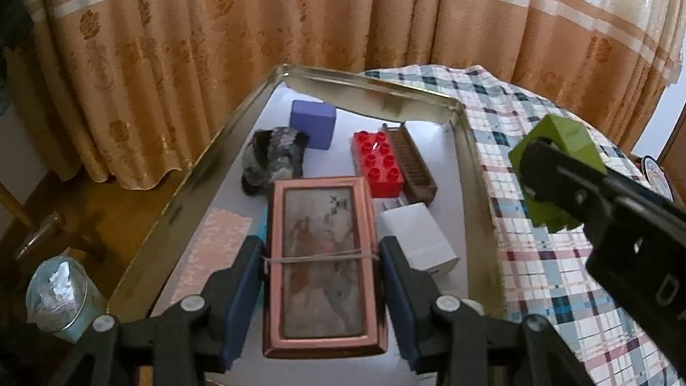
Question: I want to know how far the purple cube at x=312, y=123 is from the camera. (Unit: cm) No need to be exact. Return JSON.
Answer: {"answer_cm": 26}

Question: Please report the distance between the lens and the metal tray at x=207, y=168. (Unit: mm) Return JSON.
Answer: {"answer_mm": 211}

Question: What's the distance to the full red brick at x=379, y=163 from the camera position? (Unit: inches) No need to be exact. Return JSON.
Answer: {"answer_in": 10}

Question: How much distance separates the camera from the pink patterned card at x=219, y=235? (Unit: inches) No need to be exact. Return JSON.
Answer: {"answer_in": 6}

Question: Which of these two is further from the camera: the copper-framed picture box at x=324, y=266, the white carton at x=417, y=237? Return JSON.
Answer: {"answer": "white carton"}

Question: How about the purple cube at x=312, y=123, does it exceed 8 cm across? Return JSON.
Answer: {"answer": false}

